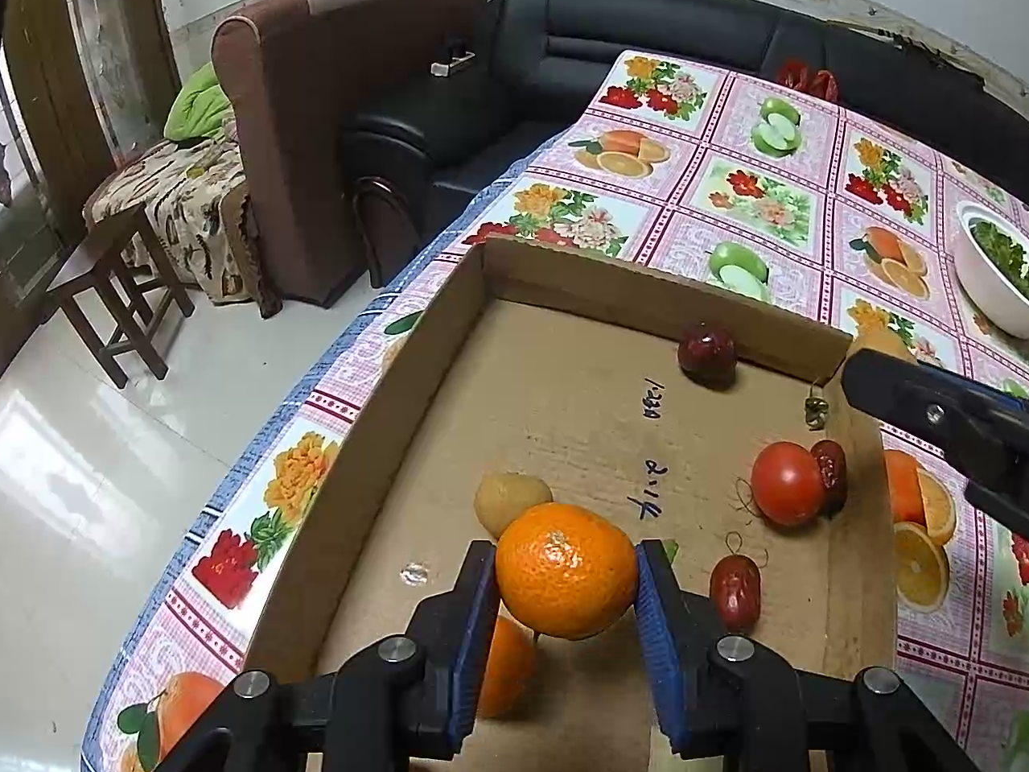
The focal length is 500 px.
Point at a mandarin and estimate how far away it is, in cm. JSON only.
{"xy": [565, 581], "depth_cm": 10.1}
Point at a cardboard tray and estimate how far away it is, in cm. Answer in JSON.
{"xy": [461, 326], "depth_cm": 23.8}
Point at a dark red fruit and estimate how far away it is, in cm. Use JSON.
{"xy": [706, 354], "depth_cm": 22.7}
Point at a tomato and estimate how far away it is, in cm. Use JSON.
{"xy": [787, 483], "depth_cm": 18.1}
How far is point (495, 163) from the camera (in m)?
1.086
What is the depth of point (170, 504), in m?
0.996
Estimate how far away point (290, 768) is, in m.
0.058
